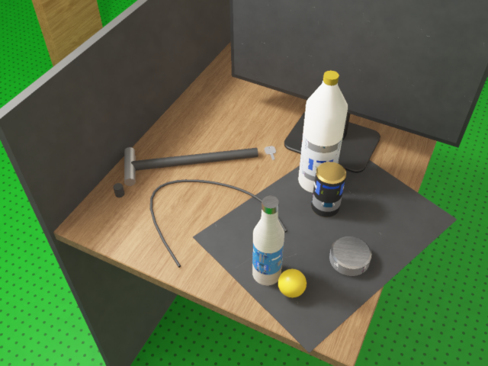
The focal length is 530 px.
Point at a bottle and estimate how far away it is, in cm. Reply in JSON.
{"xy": [268, 244], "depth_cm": 98.6}
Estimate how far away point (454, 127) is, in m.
1.175
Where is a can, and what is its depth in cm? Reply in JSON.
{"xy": [328, 189], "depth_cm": 113.7}
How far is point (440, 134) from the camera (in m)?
1.205
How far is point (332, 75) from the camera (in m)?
1.062
